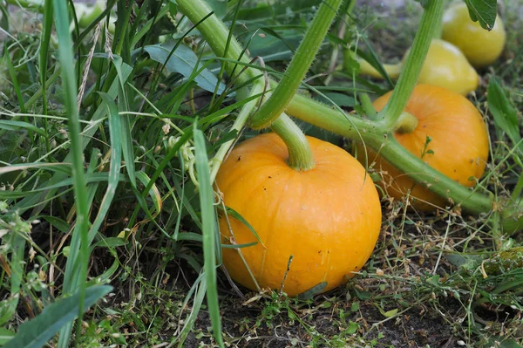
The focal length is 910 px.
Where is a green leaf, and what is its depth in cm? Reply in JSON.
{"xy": [184, 64], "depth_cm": 112.1}
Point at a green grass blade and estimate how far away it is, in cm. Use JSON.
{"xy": [112, 166], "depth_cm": 91.0}
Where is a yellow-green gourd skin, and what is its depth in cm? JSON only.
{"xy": [436, 69], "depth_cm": 144.9}
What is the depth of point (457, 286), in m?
1.064
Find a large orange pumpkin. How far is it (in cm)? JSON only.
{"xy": [296, 215], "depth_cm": 105.8}
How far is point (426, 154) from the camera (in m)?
1.265
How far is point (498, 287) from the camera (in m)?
1.053
